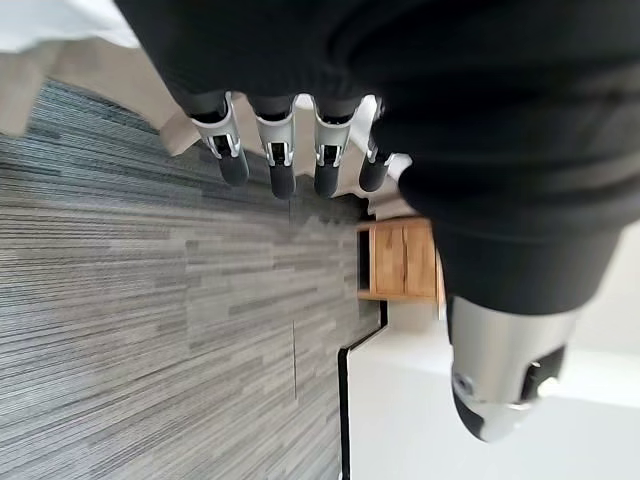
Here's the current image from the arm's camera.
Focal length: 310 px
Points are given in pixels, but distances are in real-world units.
Operator: What distance is there between the spot at pixel column 498, row 209 and the spot at pixel column 370, row 90?
Robot: about 3.8 cm
Operator: The spot at pixel column 94, row 140 to the spot at pixel column 23, row 409, how far?
Robot: about 47.9 cm
Operator: depth from camera for the spot at pixel column 94, row 140
Robot: about 59.1 cm
